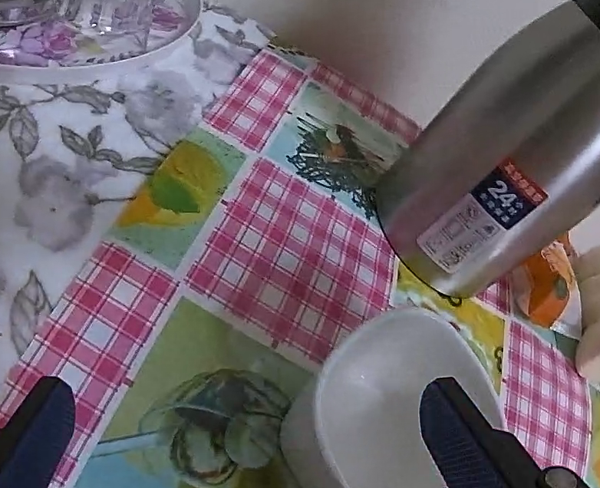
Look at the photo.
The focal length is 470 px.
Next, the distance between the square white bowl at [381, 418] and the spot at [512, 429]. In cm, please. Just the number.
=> 13
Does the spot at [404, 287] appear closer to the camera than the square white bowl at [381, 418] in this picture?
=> nope
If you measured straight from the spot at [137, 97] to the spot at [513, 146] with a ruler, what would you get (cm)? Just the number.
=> 25
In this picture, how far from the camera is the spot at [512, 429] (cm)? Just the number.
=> 31
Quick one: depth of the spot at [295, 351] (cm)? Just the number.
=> 26
